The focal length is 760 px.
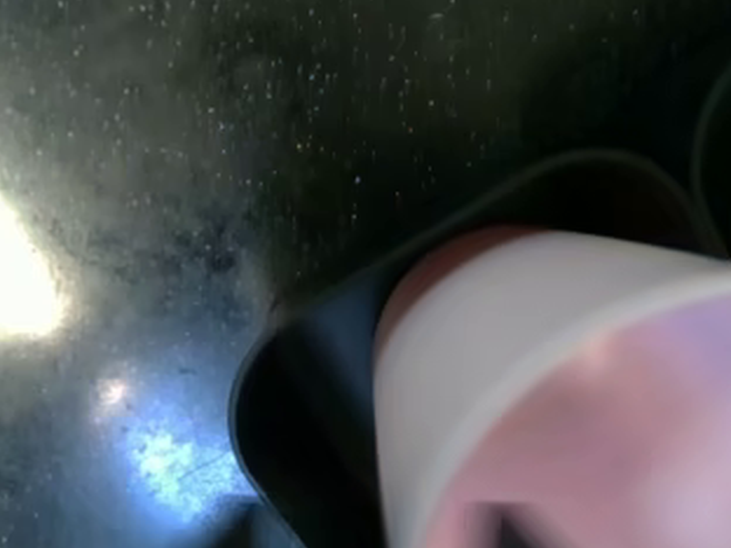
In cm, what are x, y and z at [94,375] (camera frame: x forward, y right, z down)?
(16.7, -6.1, 2.3)

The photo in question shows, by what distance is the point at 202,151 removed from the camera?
0.163 meters

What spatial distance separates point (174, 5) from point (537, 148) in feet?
0.280

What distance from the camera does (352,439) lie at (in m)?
0.182

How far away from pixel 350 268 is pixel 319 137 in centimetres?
3.0

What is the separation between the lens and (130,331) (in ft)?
0.548

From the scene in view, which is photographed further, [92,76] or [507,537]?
[92,76]

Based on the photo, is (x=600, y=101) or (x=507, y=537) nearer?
(x=507, y=537)

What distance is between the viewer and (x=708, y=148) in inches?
7.08

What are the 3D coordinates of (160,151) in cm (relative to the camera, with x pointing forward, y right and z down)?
(16.1, -4.4, -2.6)

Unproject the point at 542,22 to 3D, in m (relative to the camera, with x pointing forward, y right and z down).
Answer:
(0.172, 0.039, -0.055)

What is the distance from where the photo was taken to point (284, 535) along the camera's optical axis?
0.184m

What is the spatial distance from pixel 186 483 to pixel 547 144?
0.380 ft

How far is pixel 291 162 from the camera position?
0.549 ft

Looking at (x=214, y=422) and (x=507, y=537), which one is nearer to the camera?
(x=507, y=537)

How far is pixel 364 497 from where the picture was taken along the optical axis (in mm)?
186

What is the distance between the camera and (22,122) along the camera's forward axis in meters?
0.155

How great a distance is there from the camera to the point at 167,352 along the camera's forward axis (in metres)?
0.170

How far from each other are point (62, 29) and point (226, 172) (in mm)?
43

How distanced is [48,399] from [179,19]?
0.087m

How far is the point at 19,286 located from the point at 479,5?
116mm
